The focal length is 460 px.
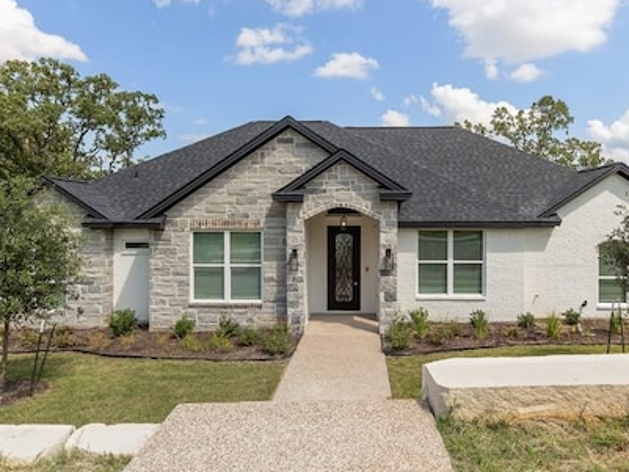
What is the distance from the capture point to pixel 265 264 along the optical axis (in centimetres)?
1260

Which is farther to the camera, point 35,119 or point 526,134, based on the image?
point 526,134

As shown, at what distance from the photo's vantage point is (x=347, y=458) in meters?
4.87

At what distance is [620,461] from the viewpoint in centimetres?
451

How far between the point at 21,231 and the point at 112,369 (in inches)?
137

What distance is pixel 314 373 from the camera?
9269mm

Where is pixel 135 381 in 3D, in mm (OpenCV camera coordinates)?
(-3410, 2764, 9099)

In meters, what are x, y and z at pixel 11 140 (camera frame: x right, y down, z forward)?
(-17.58, -5.62, 26.84)

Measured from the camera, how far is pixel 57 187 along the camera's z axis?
1332 cm

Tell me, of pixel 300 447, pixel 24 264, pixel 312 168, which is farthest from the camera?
pixel 312 168

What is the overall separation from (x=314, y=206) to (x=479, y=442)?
7.74m

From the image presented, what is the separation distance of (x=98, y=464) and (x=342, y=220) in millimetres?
9769

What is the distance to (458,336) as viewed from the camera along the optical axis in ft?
38.9

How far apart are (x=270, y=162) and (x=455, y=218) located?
541 cm

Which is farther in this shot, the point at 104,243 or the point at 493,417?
the point at 104,243

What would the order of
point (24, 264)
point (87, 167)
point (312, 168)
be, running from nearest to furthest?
point (24, 264) → point (312, 168) → point (87, 167)

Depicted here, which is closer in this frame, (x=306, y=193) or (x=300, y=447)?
(x=300, y=447)

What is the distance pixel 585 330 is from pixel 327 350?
23.9ft

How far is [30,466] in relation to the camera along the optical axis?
17.3ft

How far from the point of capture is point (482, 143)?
17744 millimetres

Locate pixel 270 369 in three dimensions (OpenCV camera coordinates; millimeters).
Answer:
(-894, 2721, 9728)

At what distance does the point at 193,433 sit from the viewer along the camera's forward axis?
5625mm

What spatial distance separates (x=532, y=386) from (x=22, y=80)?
110ft
